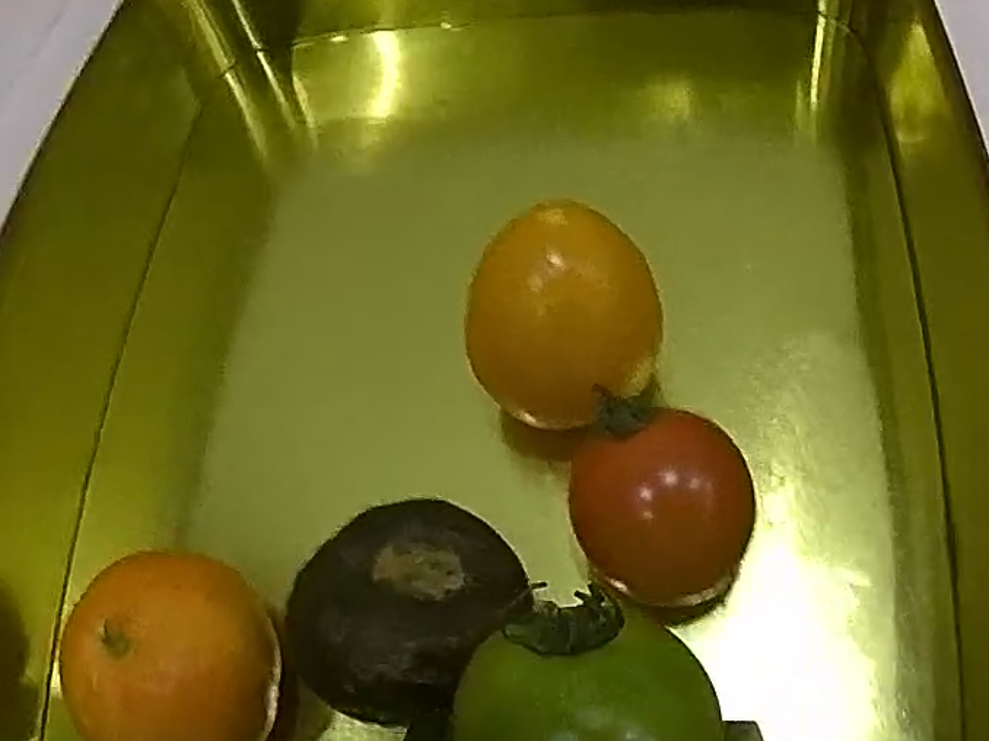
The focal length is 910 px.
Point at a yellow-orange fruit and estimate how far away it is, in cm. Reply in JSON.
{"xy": [560, 314], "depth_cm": 13.8}
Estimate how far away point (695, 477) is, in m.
0.132
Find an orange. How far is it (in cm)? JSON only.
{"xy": [169, 665], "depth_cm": 12.7}
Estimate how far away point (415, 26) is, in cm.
21.0
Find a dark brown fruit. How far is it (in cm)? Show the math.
Position in the image: (406, 610)
Edge pixels: (327, 703), (468, 512)
Apparent size = √((468 - 327)² + (703 - 512)²) = 237 px
True size ≈ 3.7 cm
Depth = focal length × true size / apparent size = 910 × 3.7 / 237 = 14.2 cm
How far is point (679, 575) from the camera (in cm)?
13.6
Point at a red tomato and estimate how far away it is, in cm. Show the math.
Position in the image: (662, 503)
Edge pixels: (634, 433), (703, 604)
Apparent size = √((703 - 634)² + (604 - 433)²) = 184 px
True size ≈ 2.9 cm
Depth = focal length × true size / apparent size = 910 × 2.9 / 184 = 14.3 cm
